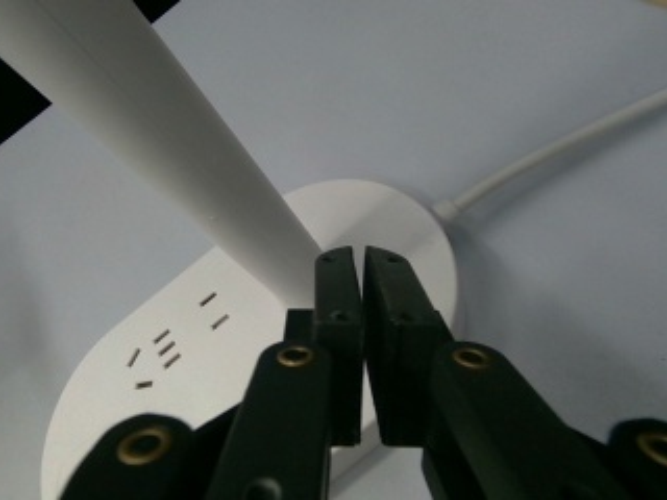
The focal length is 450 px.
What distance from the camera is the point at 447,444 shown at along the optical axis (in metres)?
0.065

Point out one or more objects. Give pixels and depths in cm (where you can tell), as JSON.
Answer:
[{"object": "cord", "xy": [599, 130]}, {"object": "stem", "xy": [184, 134], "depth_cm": 8.8}]

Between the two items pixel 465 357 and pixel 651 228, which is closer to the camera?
pixel 465 357

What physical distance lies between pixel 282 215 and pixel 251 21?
0.267m

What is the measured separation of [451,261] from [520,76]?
0.123 m

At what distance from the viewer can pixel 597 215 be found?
181 mm

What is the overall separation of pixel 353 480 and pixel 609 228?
13.5cm

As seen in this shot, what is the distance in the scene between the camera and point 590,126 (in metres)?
0.194

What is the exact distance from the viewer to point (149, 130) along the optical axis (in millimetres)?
84

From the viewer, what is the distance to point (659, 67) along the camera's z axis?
0.202 metres

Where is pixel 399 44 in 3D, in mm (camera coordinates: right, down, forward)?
(38, -120, 265)

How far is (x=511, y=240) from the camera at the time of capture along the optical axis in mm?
187

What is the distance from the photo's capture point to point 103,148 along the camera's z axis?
315 millimetres

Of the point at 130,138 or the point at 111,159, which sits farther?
the point at 111,159

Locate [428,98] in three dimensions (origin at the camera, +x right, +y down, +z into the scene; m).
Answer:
(0.049, -0.079, 0.238)

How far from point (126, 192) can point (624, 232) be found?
0.267m

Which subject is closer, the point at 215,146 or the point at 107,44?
the point at 107,44

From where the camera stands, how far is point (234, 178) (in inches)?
4.03
